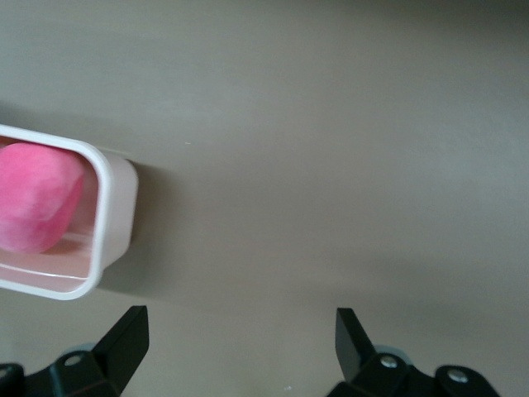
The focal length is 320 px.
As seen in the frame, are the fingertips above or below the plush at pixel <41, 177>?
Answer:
below
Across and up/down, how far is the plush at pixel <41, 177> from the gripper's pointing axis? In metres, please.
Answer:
left by 0.31, up by 0.06
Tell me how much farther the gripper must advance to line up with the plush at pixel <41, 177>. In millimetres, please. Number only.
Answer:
308
